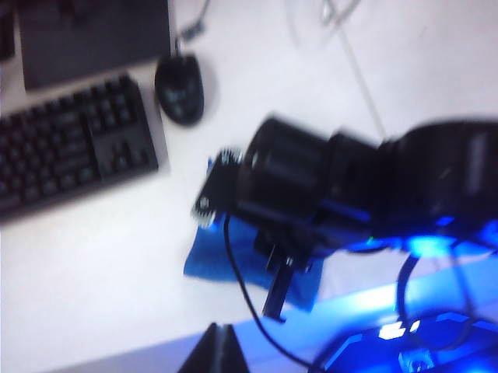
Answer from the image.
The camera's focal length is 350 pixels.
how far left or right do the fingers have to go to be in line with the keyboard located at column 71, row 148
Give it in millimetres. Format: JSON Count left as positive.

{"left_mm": 225}

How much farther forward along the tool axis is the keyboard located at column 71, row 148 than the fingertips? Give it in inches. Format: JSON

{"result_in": 13.6}

